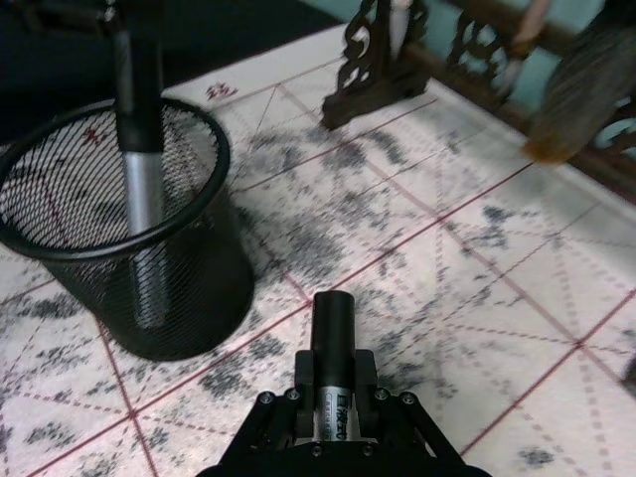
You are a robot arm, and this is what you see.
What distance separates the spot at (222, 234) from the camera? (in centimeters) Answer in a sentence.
The spot at (222, 234) has a depth from the camera of 16.3 centimeters.
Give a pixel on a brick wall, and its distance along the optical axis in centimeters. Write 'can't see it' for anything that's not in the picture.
can't see it
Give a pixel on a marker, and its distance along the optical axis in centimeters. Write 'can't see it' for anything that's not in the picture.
(334, 334), 16.6 centimeters
